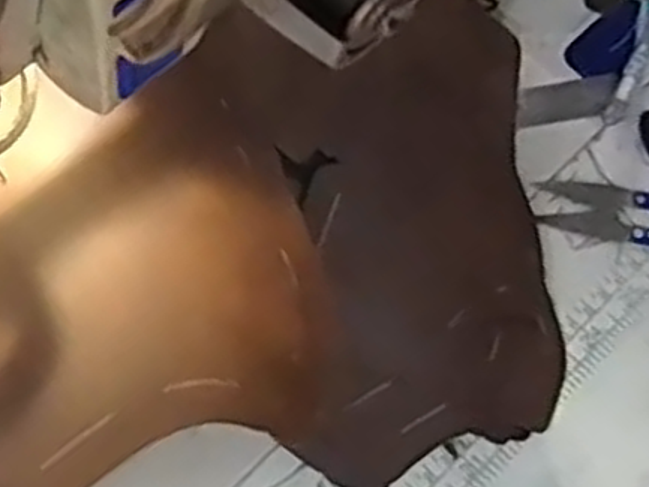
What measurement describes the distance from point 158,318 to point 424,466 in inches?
7.99

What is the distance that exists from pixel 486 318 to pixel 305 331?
180 mm

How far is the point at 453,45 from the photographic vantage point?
1.371 feet

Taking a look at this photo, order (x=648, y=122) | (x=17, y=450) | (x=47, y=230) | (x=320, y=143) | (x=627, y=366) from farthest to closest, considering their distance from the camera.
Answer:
(x=648, y=122)
(x=627, y=366)
(x=320, y=143)
(x=47, y=230)
(x=17, y=450)

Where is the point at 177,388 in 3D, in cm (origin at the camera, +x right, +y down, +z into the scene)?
(-3.4, 3.3, 23.2)

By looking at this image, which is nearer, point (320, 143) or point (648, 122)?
point (320, 143)

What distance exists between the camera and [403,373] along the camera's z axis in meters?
0.405

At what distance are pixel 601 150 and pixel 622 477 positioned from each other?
0.477ft

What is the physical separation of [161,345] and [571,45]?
12.25 inches

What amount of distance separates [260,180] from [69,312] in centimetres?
6.0

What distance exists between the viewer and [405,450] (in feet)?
1.315

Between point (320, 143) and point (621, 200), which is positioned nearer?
point (320, 143)

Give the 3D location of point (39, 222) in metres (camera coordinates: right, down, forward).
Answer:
(-0.068, -0.005, 0.239)

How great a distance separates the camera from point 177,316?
0.780ft

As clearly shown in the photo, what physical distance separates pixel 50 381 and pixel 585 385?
0.264 meters

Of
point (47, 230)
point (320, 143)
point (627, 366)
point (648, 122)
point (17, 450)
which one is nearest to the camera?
point (17, 450)

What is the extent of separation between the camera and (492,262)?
0.420 metres

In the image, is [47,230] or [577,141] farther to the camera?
[577,141]

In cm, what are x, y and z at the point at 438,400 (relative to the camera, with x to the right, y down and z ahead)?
(4.3, 6.1, 40.7)

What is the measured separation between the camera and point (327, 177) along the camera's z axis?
1.300 ft

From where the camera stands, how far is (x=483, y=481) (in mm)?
409

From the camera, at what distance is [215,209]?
9.92 inches

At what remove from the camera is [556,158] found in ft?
1.552
